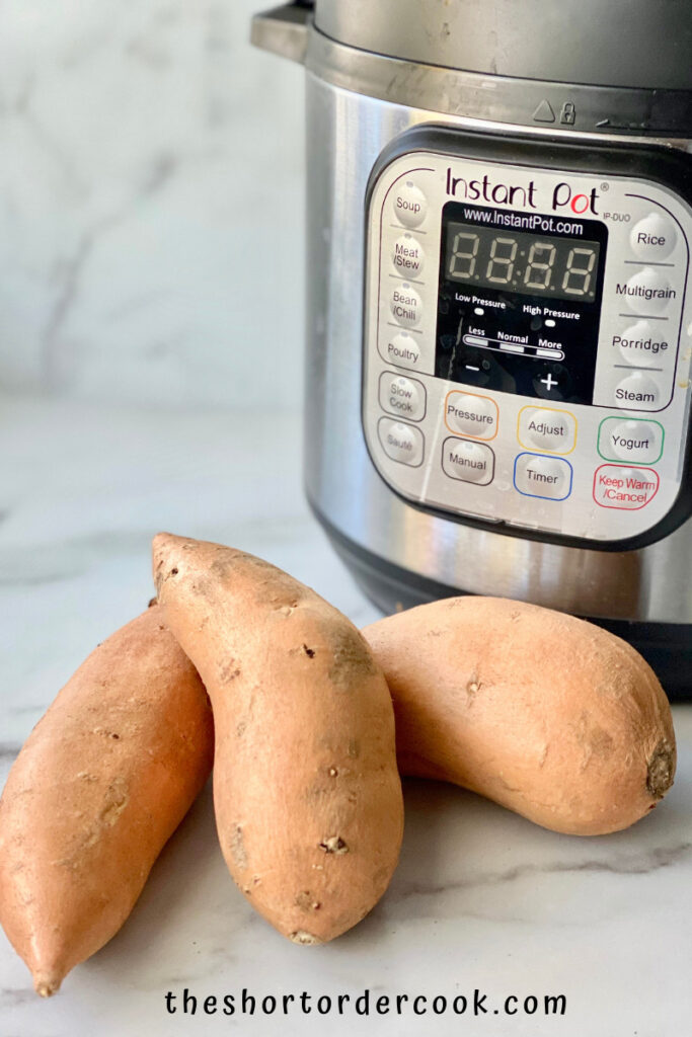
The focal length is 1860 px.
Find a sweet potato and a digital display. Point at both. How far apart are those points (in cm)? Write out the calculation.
Sweet potato: at (288, 738), depth ≈ 70.6 cm
Digital display: at (522, 262), depth ≈ 76.6 cm
Gap across the image ≈ 21.2 cm
Depth gap = 76.6 - 70.6 = 6.0 cm
Straight-line distance = sqrt(gap across the image^2 + depth gap^2) = sqrt(21.2^2 + 6.0^2) = 22.0 cm
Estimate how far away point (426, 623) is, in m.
0.793
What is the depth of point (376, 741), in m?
0.721
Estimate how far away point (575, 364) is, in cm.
77.5
